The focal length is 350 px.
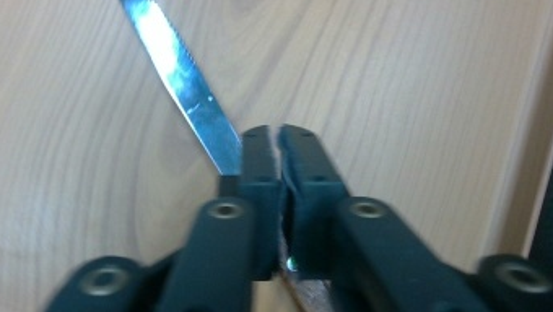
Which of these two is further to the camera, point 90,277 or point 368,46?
point 368,46

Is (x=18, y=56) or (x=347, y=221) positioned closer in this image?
(x=347, y=221)

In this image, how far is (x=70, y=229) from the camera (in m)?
0.139

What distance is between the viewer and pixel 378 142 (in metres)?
0.158

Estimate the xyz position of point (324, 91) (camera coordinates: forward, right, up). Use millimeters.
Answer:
(158, 21, 28)

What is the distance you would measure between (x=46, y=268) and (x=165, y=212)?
0.175 feet

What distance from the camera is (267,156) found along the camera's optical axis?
0.087 meters

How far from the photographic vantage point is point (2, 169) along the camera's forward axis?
138 mm

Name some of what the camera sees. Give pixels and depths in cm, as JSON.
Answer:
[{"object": "knife", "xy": [178, 75], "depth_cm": 15.0}]

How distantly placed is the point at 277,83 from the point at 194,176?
0.054m

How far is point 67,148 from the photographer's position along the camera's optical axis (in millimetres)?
142

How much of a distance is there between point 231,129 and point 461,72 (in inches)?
4.19

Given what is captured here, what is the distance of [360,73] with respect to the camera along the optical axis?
16.1 centimetres

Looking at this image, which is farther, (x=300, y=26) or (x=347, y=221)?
(x=300, y=26)

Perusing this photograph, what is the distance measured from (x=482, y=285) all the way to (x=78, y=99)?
0.502 feet

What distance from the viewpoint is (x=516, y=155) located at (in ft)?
0.536

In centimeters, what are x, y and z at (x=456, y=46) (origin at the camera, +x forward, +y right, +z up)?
(16.7, 8.1, 5.0)

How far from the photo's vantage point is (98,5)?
0.151m
